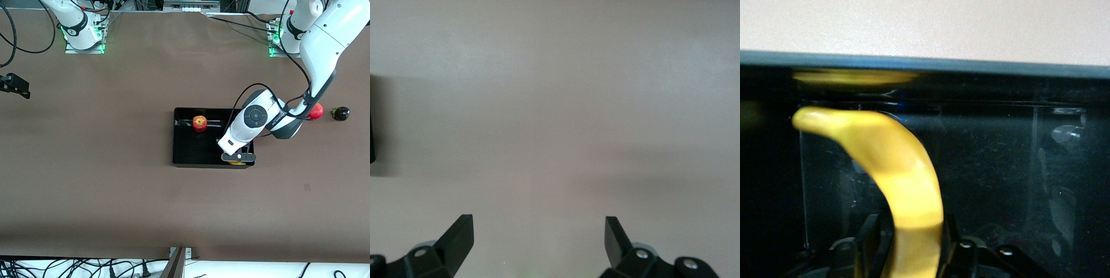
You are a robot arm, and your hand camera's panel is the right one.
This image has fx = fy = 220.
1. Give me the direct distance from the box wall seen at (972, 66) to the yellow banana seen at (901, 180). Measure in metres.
0.085 meters
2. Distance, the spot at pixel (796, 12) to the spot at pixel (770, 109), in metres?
0.067 meters
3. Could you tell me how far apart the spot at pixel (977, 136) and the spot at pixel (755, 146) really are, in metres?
0.142 meters
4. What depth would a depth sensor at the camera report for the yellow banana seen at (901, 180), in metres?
0.135 meters
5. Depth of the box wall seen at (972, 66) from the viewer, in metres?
0.071 meters
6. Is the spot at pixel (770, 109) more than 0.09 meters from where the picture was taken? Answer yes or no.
yes
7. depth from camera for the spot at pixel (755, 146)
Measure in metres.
0.126 meters
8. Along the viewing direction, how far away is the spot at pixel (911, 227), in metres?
0.140 meters
